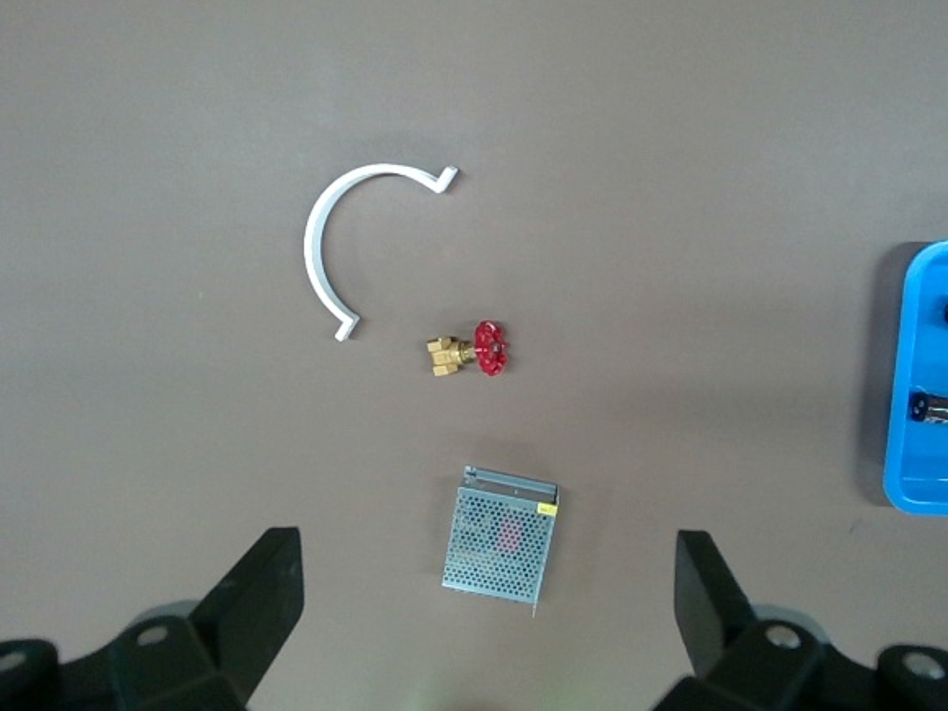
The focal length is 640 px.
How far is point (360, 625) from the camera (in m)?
0.690
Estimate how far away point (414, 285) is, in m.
0.626
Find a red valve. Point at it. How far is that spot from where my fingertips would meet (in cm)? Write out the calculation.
Where the fingertips would meet: at (488, 565), depth ~ 16.4 cm
Red valve: at (492, 355), depth ~ 59.1 cm
Ahead = object depth - fingertip depth = 59.1 - 16.4 = 42.7 cm
Right of the fingertips ~ -2.3 cm
Down from the fingertips ~ -3.4 cm
Straight-line distance = sqrt(ahead**2 + right**2 + down**2) = sqrt(42.7**2 + (-2.3)**2 + (-3.4)**2) = 42.9 cm
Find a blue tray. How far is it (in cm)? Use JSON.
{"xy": [945, 469], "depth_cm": 62.6}
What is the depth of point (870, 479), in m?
0.636
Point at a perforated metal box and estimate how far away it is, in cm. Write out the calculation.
Location: (507, 514)
Opposite edges: (488, 595), (512, 475)
Size in pixels = sqrt((512 - 488)**2 + (595 - 475)**2) = 122 px
Actual size ~ 12.1 cm
Depth = focal length * actual size / size in pixels = 640 * 12.1 / 122 = 63.5 cm
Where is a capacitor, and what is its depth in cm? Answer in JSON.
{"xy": [927, 407], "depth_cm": 59.1}
